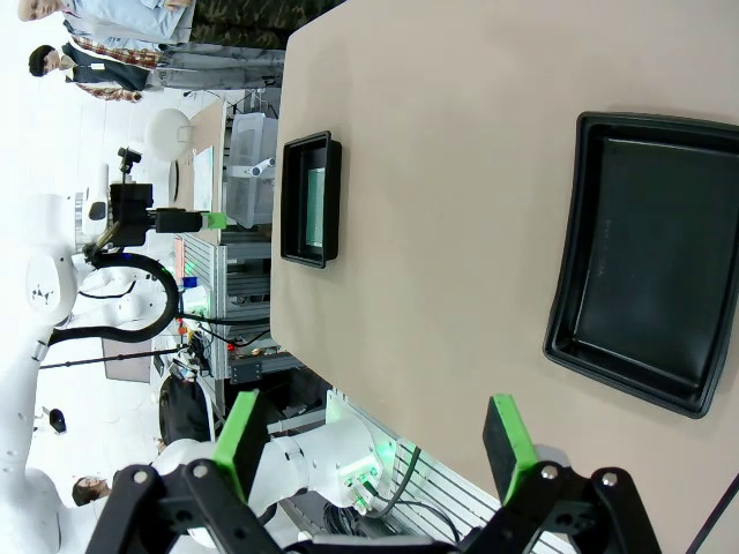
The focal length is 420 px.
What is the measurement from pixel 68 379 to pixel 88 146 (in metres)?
1.626

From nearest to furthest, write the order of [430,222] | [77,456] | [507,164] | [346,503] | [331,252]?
1. [507,164]
2. [430,222]
3. [331,252]
4. [346,503]
5. [77,456]

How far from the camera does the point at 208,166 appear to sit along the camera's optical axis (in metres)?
1.589

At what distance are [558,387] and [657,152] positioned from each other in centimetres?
20.8

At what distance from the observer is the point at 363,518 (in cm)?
73.3

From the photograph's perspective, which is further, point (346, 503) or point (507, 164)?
point (346, 503)

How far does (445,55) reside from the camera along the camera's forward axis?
388 mm

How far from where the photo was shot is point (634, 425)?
0.867 feet

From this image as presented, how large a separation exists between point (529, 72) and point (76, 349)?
9.853ft

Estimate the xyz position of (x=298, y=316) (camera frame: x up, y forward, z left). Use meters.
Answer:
(-0.047, 0.699, 0.120)

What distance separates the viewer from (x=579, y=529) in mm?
86

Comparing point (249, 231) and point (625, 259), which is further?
point (249, 231)

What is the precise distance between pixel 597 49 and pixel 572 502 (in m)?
0.329

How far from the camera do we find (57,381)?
228.4 centimetres

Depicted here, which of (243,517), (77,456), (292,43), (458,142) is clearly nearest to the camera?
(243,517)

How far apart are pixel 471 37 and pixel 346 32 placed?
9.76 inches

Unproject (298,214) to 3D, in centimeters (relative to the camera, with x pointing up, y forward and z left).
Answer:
(12.0, 64.9, 11.3)

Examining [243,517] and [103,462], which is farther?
[103,462]

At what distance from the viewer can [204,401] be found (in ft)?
5.608

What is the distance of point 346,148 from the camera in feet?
1.786

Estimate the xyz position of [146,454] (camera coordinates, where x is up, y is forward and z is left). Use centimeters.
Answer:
(-126.1, 266.4, 170.0)

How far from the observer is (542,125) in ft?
1.026

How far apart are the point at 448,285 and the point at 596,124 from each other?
8.70 inches
